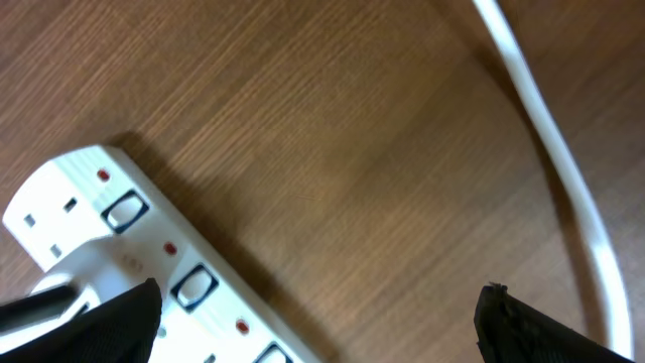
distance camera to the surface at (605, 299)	164 mm
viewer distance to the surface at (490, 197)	173 mm
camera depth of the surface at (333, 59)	187 mm
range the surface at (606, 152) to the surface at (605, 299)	75 mm
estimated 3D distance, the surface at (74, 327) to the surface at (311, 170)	134 mm
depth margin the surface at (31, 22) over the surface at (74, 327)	145 mm
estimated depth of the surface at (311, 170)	186 mm
